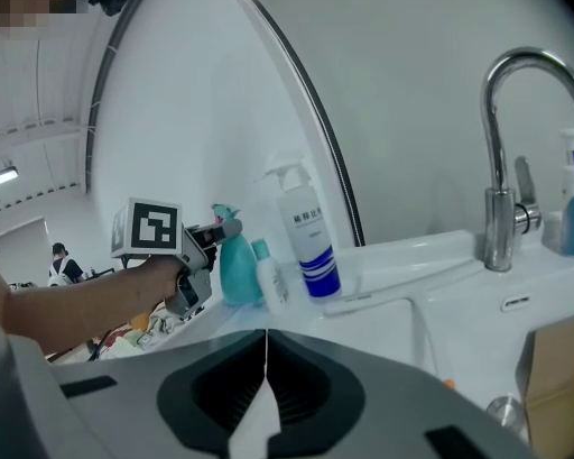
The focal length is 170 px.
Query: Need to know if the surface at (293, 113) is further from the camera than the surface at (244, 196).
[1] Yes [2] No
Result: [2] No
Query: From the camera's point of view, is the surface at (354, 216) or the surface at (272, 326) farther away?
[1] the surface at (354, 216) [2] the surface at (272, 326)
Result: [1] the surface at (354, 216)
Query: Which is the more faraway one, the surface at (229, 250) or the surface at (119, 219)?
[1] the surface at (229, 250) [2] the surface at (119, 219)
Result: [1] the surface at (229, 250)
